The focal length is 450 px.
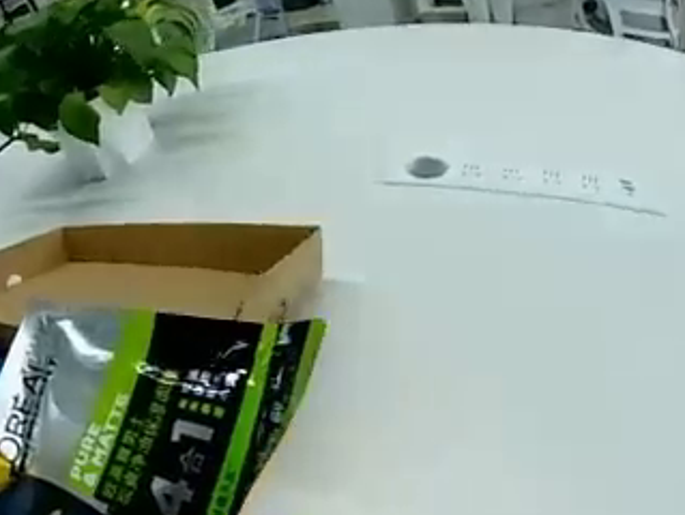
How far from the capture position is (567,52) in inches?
26.29

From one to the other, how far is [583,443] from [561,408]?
0.027 meters

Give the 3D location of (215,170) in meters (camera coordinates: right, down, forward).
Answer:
(-0.152, -0.111, 0.542)

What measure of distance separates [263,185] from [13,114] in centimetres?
35.3

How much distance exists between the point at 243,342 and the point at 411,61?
67.8 centimetres

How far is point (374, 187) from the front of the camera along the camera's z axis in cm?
44.6

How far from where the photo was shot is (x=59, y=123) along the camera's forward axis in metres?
0.515

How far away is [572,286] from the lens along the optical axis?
31.5 centimetres

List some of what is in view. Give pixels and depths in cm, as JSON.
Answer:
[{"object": "white table", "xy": [572, 385], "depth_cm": 25.9}, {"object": "potted plant", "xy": [78, 61], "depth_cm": 47.1}]

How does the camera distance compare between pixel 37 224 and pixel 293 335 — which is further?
pixel 37 224

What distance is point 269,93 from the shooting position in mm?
703

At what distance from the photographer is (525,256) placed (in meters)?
0.346

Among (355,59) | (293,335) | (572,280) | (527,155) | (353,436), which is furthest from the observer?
(355,59)

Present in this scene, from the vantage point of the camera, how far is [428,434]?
0.828 feet

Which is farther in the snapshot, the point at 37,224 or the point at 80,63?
the point at 37,224

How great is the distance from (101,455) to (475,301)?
0.265 m

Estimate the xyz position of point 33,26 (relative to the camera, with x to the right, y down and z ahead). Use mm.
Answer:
(-342, -304, 404)

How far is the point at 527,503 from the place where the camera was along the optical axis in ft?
0.691
